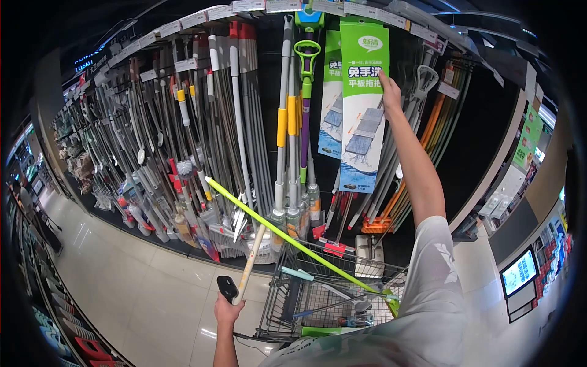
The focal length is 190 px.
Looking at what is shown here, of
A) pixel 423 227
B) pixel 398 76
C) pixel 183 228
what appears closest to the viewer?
pixel 423 227

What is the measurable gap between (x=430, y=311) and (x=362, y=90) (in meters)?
0.51

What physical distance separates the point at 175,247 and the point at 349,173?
176.5 cm

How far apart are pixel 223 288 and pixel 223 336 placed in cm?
17.6

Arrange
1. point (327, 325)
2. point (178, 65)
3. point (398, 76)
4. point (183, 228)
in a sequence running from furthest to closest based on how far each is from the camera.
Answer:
point (183, 228) → point (327, 325) → point (398, 76) → point (178, 65)

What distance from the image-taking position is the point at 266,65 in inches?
29.89

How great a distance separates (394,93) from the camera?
39.8 cm

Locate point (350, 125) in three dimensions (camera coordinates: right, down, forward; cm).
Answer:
(16.8, -19.3, 50.8)

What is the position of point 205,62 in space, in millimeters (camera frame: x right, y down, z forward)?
(-384, -568, 612)

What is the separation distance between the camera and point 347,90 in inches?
17.40

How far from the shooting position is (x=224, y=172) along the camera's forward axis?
991mm

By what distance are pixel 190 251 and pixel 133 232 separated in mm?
994

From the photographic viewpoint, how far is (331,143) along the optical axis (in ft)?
2.61

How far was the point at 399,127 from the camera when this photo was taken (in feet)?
1.29

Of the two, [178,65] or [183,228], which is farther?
[183,228]

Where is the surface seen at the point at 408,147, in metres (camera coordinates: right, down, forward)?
(0.267, -0.102, 0.366)

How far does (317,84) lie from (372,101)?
0.928 feet

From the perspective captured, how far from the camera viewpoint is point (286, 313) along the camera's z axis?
73.4 cm

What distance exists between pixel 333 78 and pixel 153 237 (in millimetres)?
2172

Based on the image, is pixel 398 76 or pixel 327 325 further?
pixel 327 325

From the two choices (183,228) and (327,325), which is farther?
(183,228)

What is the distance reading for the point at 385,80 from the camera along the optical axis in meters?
0.38

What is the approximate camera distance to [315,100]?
689 mm
